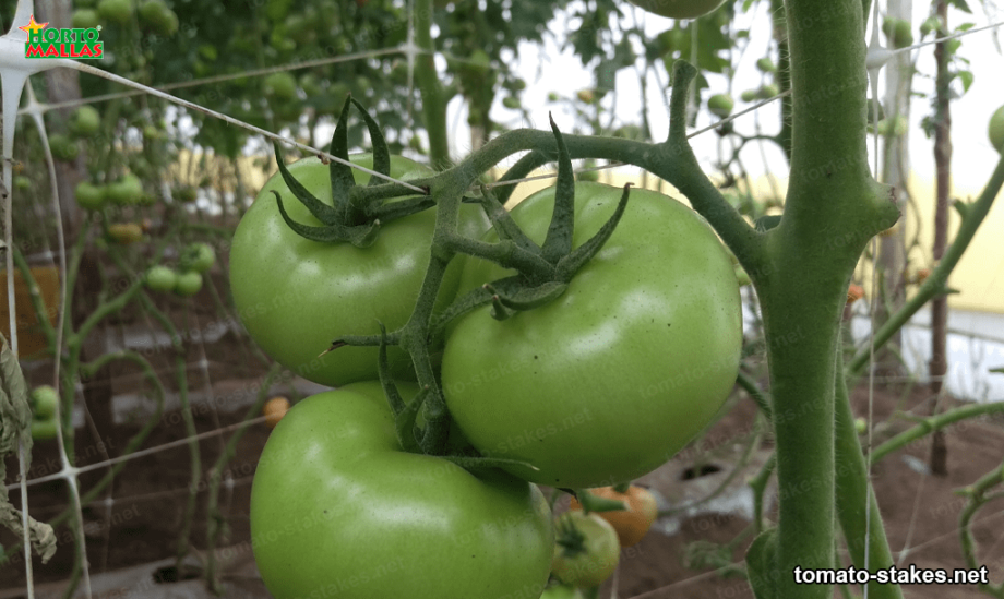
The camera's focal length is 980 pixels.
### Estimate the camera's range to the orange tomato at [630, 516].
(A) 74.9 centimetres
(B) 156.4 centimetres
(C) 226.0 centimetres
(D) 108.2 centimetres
(A)

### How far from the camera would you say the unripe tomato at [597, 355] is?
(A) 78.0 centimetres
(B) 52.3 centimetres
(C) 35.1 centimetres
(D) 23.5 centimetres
(D)

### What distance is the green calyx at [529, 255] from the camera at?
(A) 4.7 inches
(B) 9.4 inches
(B)

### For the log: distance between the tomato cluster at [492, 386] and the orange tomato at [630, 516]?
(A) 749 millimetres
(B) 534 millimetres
(B)

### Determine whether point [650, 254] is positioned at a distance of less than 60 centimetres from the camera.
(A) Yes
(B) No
(A)

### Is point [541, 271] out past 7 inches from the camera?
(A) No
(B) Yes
(B)

